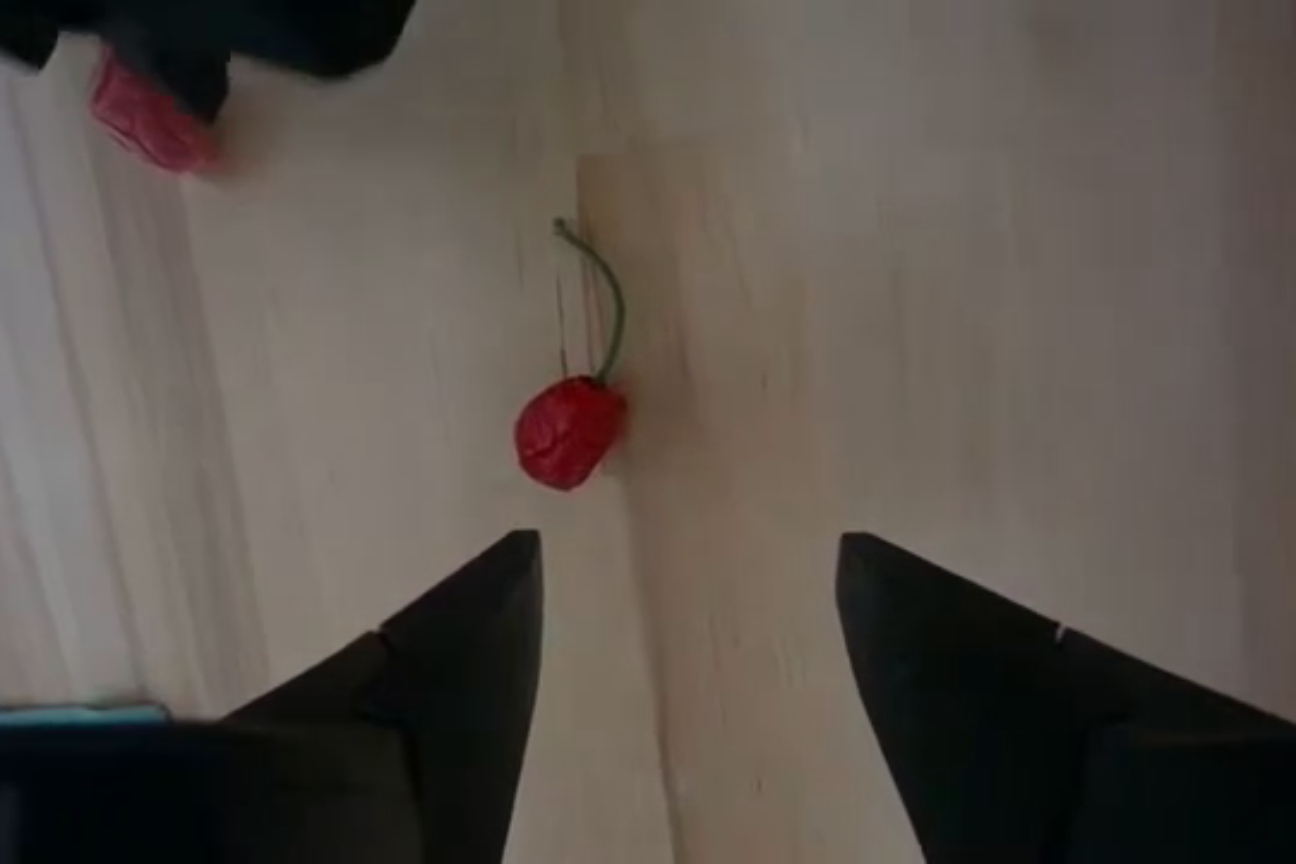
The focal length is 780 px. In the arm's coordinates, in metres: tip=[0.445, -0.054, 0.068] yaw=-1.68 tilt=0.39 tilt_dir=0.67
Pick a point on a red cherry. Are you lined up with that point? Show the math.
Red cherry: pixel (570, 433)
Going straight down, the gripper lands at: (753, 498)
Offset right in the picture ≈ -0.037 m
Offset up in the picture ≈ 0.016 m
Picture right, in the arm's axes = (cos(yaw), sin(yaw)) = (cos(-1.68), sin(-1.68)) = (-0.109, -0.994)
Picture up, in the arm's axes = (-sin(yaw), cos(yaw)) = (0.994, -0.109)
Move = offset right × picture right + offset up × picture up = -0.037 × (-0.109, -0.994) + 0.016 × (0.994, -0.109) = (0.020, 0.035) m
New position = tip + move = (0.445, -0.054) + (0.020, 0.035) = (0.465, -0.019) m
Distance to move = √(0.020² + 0.035²) = 0.040 m
Lined up (within 0.02 m)? 0.040 ≥ 0.02, so no
